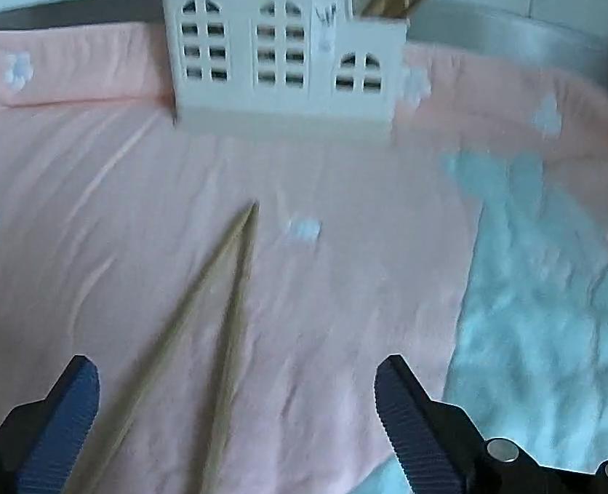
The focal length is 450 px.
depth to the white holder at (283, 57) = 32.3 cm
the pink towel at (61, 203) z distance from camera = 28.6 cm
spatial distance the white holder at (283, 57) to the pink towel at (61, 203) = 19.9 cm
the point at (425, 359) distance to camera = 21.2 cm
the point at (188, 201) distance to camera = 29.5 cm
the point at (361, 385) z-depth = 20.0 cm
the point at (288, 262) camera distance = 25.8 cm
